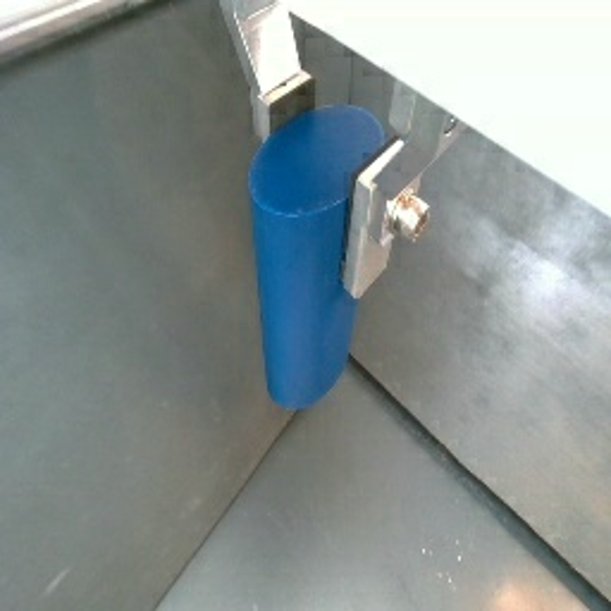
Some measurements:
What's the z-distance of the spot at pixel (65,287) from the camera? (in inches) 7.2 inches.
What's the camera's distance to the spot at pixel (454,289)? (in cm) It's 26.9 centimeters away.
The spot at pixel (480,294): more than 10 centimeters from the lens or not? Yep
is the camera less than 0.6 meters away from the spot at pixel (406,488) Yep
